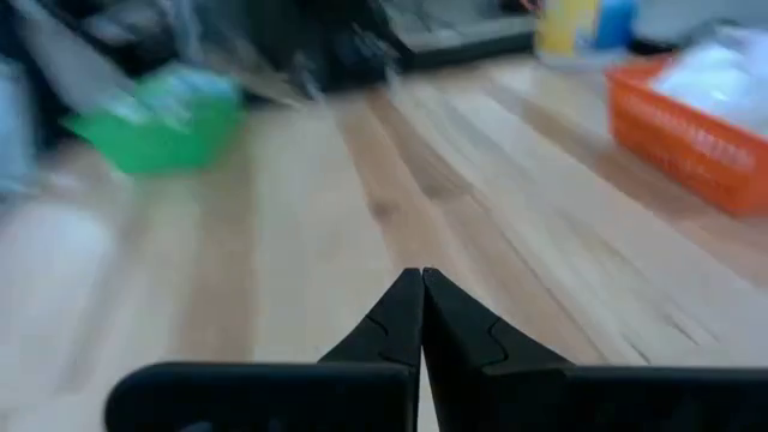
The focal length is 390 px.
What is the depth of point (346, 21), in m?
0.484
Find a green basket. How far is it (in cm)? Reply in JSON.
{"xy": [161, 143], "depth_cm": 35.8}
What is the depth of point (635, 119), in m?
0.299
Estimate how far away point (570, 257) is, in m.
0.232
